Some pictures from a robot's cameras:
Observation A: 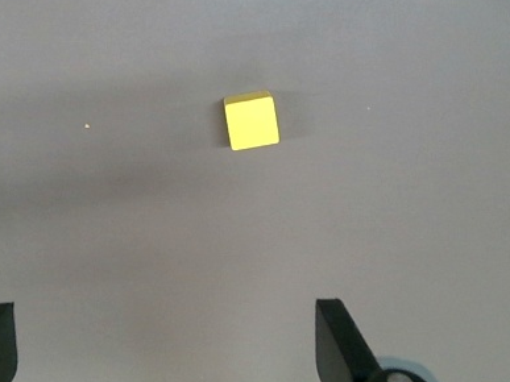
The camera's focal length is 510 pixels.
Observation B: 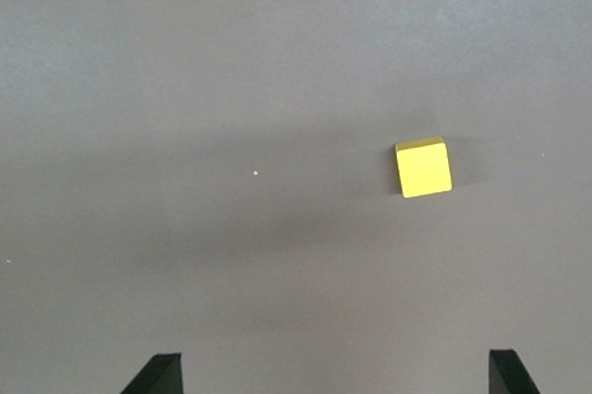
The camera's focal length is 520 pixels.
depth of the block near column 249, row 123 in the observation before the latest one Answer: 54.1 centimeters
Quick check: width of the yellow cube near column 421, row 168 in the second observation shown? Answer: 5.4 centimeters
